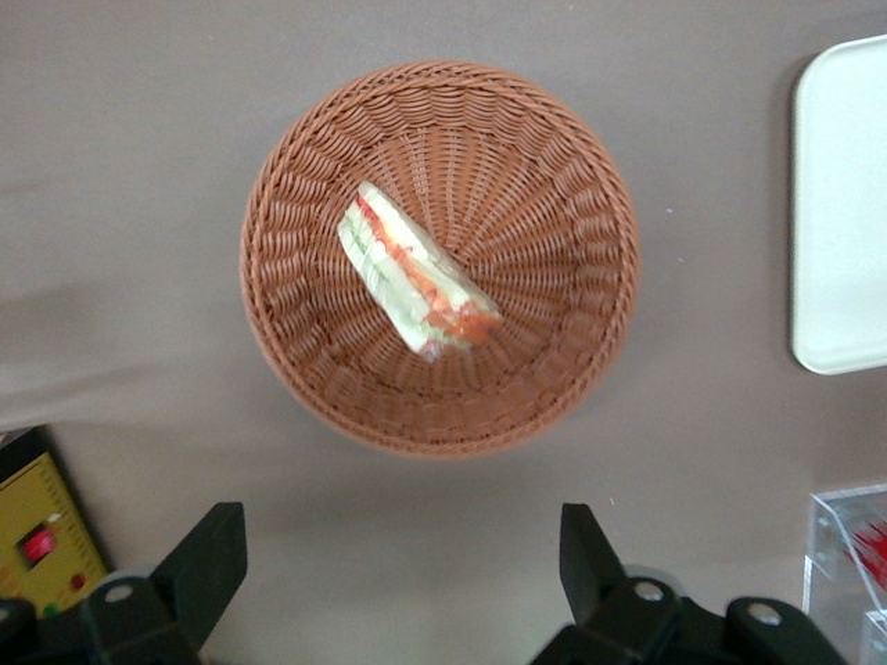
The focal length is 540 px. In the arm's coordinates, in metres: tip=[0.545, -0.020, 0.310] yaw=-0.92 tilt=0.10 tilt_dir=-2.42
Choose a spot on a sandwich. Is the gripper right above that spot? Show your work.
Sandwich: pixel (413, 275)
Going straight down, the gripper lands at: (423, 350)
Gap right in the picture ≈ -0.007 m
Gap up in the picture ≈ 0.042 m
Picture right, in the arm's axes = (cos(yaw), sin(yaw)) = (cos(-0.92), sin(-0.92)) = (0.606, -0.796)
Picture up, in the arm's axes = (-sin(yaw), cos(yaw)) = (0.796, 0.606)
Move = gap right × picture right + gap up × picture up = -0.007 × (0.606, -0.796) + 0.042 × (0.796, 0.606) = (0.029, 0.031) m
New position = tip + move = (0.545, -0.020) + (0.029, 0.031) = (0.574, 0.011) m
Length of the move = √(0.029² + 0.031²) = 0.042 m
Lined up (within 0.02 m)? 0.042 ≥ 0.02, so no
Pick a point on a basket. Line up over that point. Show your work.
Basket: pixel (298, 360)
Going straight down, the gripper lands at: (423, 350)
Gap right in the picture ≈ -0.102 m
Gap up in the picture ≈ -0.034 m
Picture right, in the arm's axes = (cos(yaw), sin(yaw)) = (cos(-0.92), sin(-0.92)) = (0.606, -0.796)
Picture up, in the arm's axes = (-sin(yaw), cos(yaw)) = (0.796, 0.606)
Move = gap right × picture right + gap up × picture up = -0.102 × (0.606, -0.796) + (-0.034) × (0.796, 0.606) = (-0.089, 0.061) m
New position = tip + move = (0.545, -0.020) + (-0.089, 0.061) = (0.456, 0.041) m
Length of the move = √((-0.089)² + 0.061²) = 0.108 m
Lined up to begin with (within 0.02 m)? 0.108 ≥ 0.02, so no
